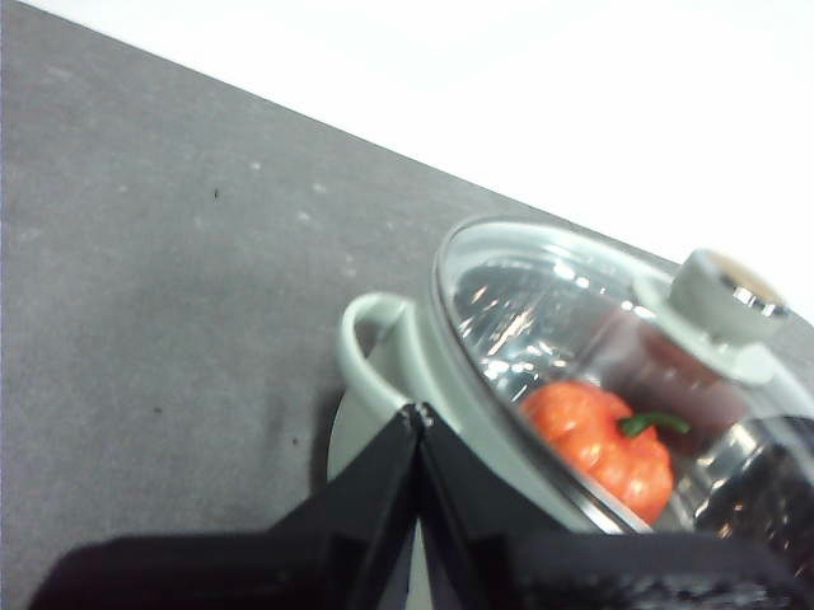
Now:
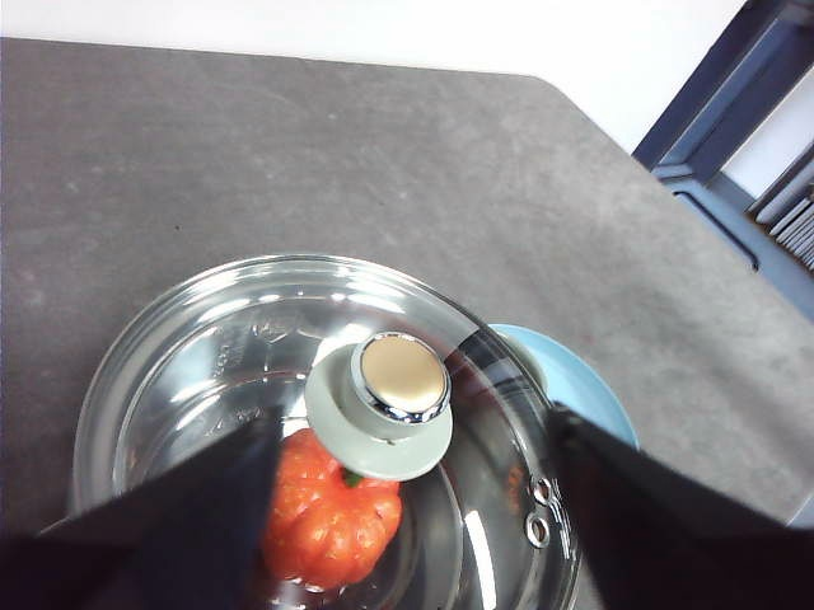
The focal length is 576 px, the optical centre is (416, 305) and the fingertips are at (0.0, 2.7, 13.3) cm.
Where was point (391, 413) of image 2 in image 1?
[735, 294]
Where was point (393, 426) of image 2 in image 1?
[735, 308]
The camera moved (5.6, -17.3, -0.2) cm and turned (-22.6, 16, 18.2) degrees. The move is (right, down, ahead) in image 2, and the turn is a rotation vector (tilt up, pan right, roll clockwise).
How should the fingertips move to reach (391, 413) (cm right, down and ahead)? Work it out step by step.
Match in image 1: (735, 294)
Lens distortion: small
With the camera's turn undone = (735, 294) rotated by (22.6, -16, -18.2) degrees = (518, -10)
Disparity in y = -10 - 413 = -423 px
Pixels from centre = -10 - 305 = -315 px
Depth = (focal length × move down - pixels from centre × move ahead) / disparity = (576 × (-17.3) - (-315) × (-0.2)) / (-423) = (-9964.8 - 63) / (-423) = -10027.8 / (-423) = 23.7 cm
Right of the camera = (x - centre x) × depth / focal length = (391 - 416) × 23.7 / 576 = -1.0 cm
Down from the camera = (y - centre y) × depth / focal length = (413 - 305) × 23.7 / 576 = 4.4 cm
From the fingertips = (right, down, depth) - fingertips = (-1.0, 4.4, 23.7) - (0.0, 2.7, 13.3) = (-1.0, 1.7, 10.4) cm
If I closed now, would that point be between the fingertips? no
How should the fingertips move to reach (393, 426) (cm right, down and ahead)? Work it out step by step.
Match in image 1: (735, 308)
Lens distortion: small
With the camera's turn undone = (735, 308) rotated by (22.6, -16, -18.2) degrees = (521, 5)
Disparity in y = 5 - 426 = -421 px
Pixels from centre = 5 - 305 = -300 px
Depth = (focal length × move down - pixels from centre × move ahead) / disparity = (576 × (-17.3) - (-300) × (-0.2)) / (-421) = (-9964.8 - 60) / (-421) = -10024.8 / (-421) = 23.8 cm
Right of the camera = (x - centre x) × depth / focal length = (393 - 416) × 23.8 / 576 = -1.0 cm
Down from the camera = (y - centre y) × depth / focal length = (426 - 305) × 23.8 / 576 = 5.0 cm
From the fingertips = (right, down, depth) - fingertips = (-1.0, 5.0, 23.8) - (0.0, 2.7, 13.3) = (-1.0, 2.3, 10.5) cm
If I closed now, would that point be between the fingertips? no
